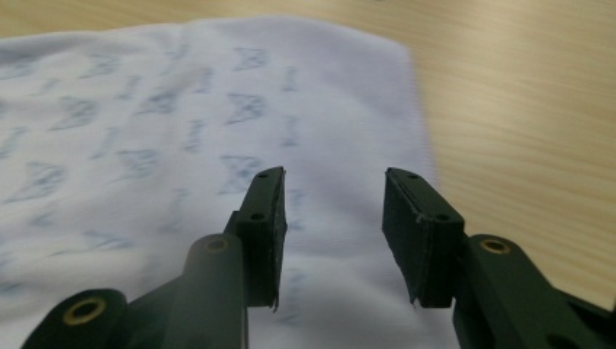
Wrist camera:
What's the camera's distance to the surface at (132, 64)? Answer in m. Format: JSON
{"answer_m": 0.237}

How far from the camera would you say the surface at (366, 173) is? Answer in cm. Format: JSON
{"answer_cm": 18.2}

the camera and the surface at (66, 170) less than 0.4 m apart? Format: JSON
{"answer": true}

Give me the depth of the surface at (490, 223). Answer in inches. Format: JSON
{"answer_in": 6.5}

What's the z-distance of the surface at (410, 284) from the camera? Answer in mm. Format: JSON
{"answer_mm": 83}

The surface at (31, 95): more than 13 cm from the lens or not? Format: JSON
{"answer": true}

